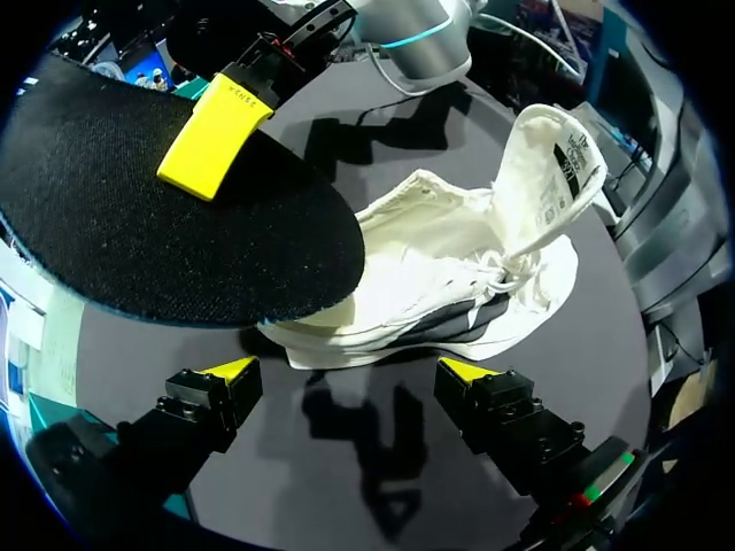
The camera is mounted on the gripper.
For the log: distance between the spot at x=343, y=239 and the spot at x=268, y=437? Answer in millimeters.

Approximately 181mm.

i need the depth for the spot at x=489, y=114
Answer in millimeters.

Looks like 378mm.

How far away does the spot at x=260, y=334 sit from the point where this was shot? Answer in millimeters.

The depth is 209mm.

